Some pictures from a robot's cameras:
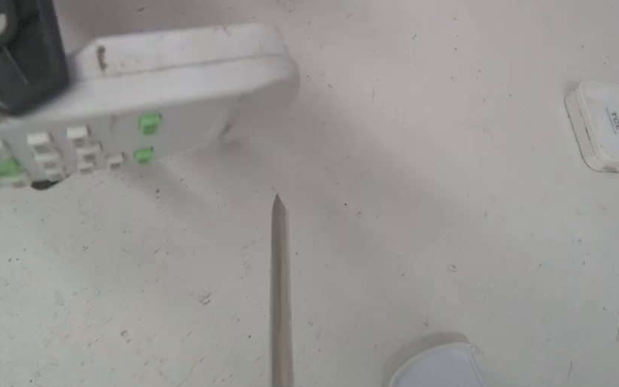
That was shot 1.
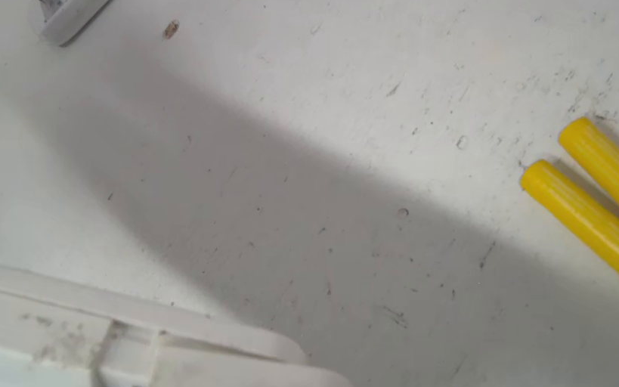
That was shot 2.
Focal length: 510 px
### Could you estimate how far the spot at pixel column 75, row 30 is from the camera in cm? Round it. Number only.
32

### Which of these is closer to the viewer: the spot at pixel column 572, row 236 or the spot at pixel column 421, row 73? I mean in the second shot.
spot at pixel column 572, row 236

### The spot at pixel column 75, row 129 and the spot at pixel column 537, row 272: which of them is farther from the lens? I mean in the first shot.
spot at pixel column 537, row 272

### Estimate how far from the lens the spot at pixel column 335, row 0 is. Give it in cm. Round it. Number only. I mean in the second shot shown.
23

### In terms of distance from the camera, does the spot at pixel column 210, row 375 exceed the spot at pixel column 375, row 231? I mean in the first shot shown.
no

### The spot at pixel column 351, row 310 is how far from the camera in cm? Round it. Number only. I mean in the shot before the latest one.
25

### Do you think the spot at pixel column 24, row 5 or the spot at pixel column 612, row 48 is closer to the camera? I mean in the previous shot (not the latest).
spot at pixel column 24, row 5

